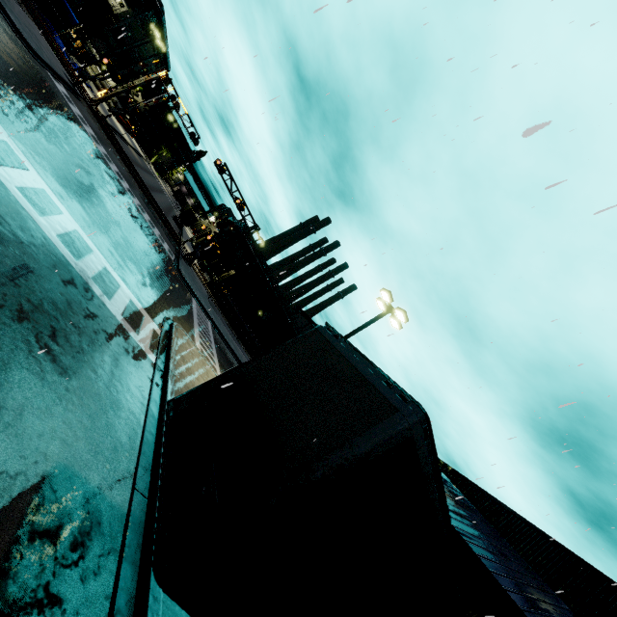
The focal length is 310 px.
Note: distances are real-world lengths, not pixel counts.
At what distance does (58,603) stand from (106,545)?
106cm

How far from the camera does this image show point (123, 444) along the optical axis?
636 centimetres

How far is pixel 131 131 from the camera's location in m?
47.1

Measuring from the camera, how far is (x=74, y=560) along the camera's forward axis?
4.06m

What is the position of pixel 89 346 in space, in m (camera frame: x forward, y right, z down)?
(7.16, -5.09, 0.88)

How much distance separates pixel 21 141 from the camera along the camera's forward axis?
10.1 meters

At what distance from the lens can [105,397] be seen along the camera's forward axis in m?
6.67

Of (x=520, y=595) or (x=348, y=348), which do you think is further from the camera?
(x=520, y=595)

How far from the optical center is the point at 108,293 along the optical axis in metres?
9.88

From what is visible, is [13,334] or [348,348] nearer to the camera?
[348,348]

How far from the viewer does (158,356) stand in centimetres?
1077

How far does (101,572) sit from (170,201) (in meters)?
83.3

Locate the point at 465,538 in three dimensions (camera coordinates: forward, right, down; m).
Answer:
(10.05, 5.11, 7.49)

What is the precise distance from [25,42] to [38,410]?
83.8 feet

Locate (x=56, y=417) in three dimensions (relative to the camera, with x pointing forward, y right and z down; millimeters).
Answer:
(5090, -4159, 1805)

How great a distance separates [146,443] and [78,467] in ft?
6.95

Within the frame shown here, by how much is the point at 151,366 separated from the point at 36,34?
30.1m

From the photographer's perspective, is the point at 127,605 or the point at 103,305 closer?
the point at 127,605

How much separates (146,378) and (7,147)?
7.75m

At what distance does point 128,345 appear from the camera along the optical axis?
9.16 metres

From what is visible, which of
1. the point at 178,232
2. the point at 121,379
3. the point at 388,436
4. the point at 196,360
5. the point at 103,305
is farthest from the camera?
the point at 178,232

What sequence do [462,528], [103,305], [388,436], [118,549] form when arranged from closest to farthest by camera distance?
[388,436], [118,549], [103,305], [462,528]

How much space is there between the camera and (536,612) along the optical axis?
28.9ft
